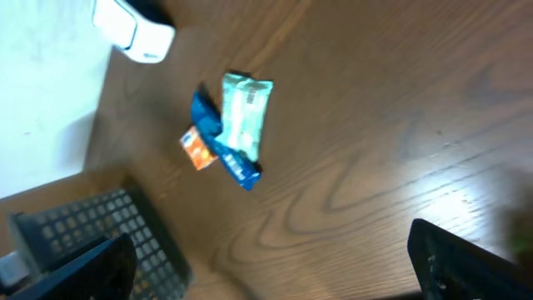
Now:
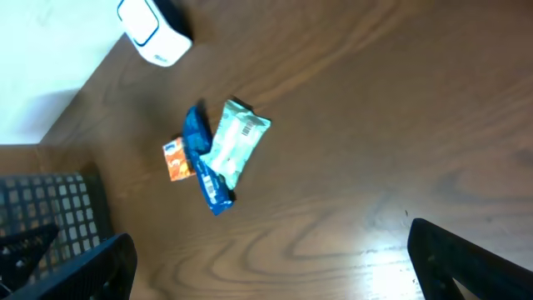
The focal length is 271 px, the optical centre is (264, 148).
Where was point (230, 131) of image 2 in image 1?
[235, 104]
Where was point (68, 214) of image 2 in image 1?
[122, 225]
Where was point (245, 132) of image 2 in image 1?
[250, 101]
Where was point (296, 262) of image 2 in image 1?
[337, 215]
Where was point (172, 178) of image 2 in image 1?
[198, 167]
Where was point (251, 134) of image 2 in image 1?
[256, 101]
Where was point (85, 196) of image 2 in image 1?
[131, 206]
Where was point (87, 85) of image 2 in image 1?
[100, 104]
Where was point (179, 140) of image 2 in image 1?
[193, 129]
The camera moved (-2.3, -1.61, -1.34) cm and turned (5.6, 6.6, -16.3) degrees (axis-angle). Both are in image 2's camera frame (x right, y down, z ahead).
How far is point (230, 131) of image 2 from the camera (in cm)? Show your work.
Match in image 1: (235, 104)
Lens distortion: small
Corrected for the turn = (235, 104) rotated by (-5.6, -6.6, 16.3) degrees = (214, 119)
Parallax in x = 214 - 230 = -16 px
Pixels from centre = 214 - 264 = -50 px
Depth = (focal length · move right - pixels from centre · move ahead) / parallax = (271 · (-2.3) - (-50) · (-1.34)) / (-16) = (-623.3 - 67) / (-16) = -690.3 / (-16) = 43.1 cm
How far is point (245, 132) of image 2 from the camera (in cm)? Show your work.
Match in image 1: (250, 101)
Lens distortion: small
Corrected for the turn = (250, 101) rotated by (-5.6, -6.6, 16.3) degrees = (229, 121)
Parallax in x = 229 - 245 = -16 px
Pixels from centre = 229 - 264 = -35 px
Depth = (focal length · move right - pixels from centre · move ahead) / parallax = (271 · (-2.3) - (-35) · (-1.34)) / (-16) = (-623.3 - 46.9) / (-16) = -670.2 / (-16) = 41.9 cm
